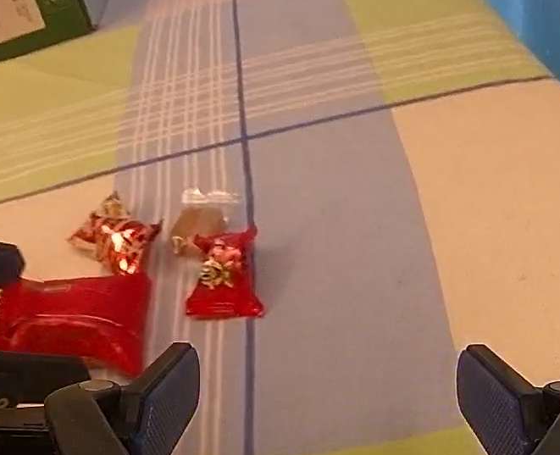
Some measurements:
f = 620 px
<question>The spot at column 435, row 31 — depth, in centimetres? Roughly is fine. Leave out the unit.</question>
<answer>36</answer>
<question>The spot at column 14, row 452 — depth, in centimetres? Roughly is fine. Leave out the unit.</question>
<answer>8</answer>
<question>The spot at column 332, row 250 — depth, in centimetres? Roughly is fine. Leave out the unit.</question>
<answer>26</answer>
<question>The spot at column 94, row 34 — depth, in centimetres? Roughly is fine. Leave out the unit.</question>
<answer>46</answer>
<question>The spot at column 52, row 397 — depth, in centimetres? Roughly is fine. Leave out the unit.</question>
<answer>9</answer>
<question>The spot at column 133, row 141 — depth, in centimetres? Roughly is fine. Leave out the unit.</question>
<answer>35</answer>
